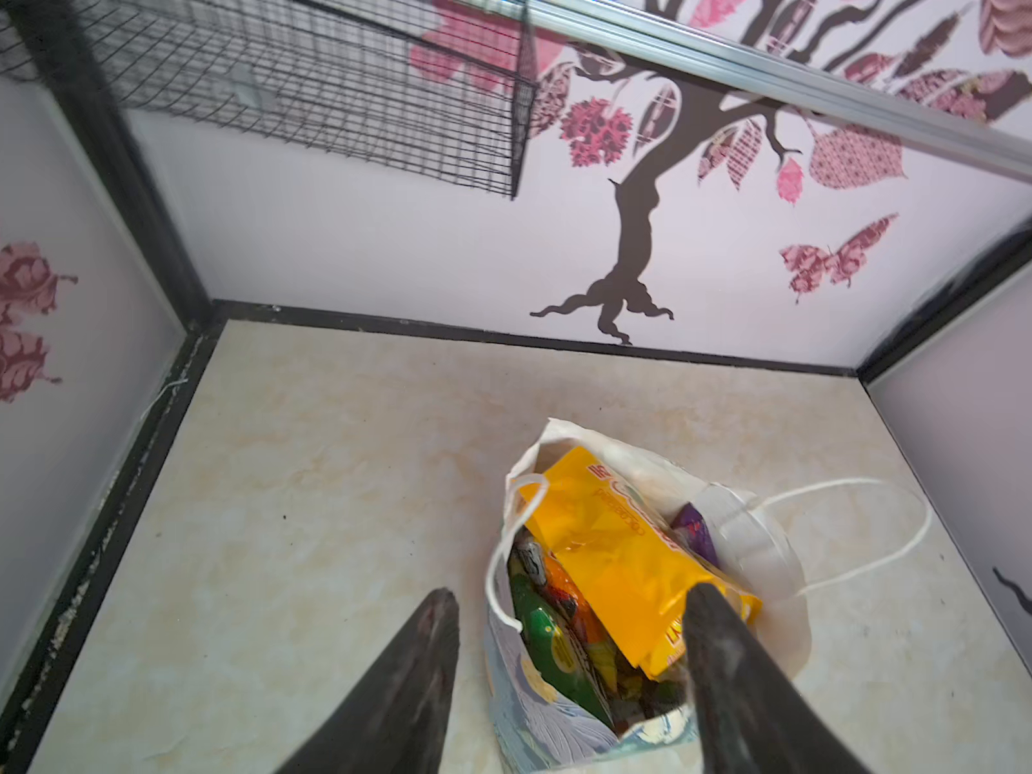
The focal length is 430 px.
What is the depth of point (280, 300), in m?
0.62
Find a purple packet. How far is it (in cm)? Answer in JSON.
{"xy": [696, 536], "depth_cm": 37.1}
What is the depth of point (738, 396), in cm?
76.2
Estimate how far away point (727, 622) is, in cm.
7.9
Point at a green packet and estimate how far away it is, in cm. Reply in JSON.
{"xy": [555, 649], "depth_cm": 28.6}
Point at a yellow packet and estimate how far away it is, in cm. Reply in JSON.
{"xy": [593, 522], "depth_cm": 26.5}
